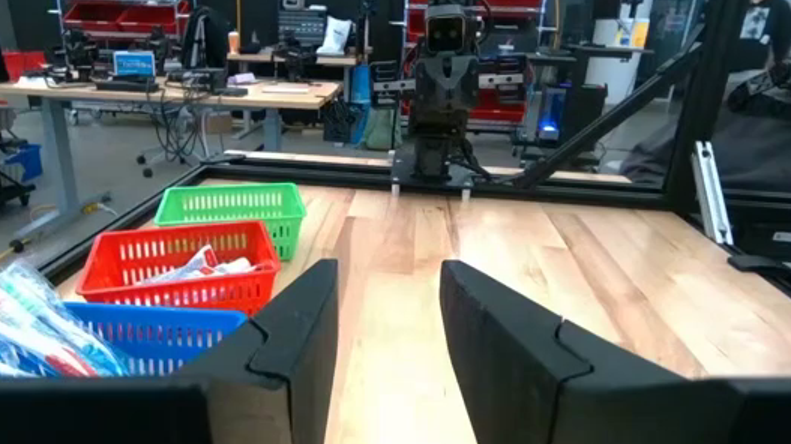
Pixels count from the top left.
Is the red basket at [135, 254] to your left, gripper-wise? Return a boolean.
True
In gripper terms, how much left/right and up/down until the tool tip points at the blue basket at [161, 336]?
14.1cm left and 14.9cm down
